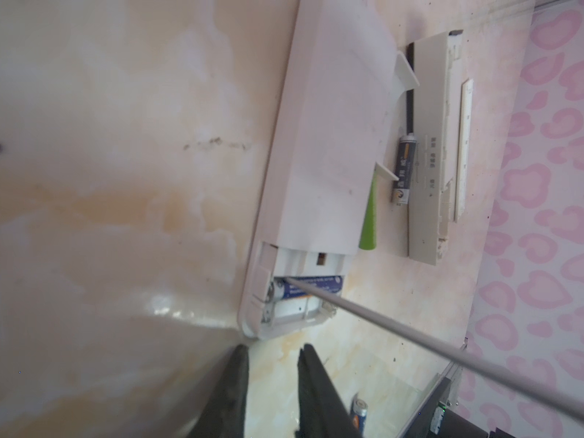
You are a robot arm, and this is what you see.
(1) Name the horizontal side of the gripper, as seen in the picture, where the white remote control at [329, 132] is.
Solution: Right
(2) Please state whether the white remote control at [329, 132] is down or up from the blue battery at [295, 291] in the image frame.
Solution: Up
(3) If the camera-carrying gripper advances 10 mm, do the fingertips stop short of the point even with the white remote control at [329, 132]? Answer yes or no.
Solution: Yes
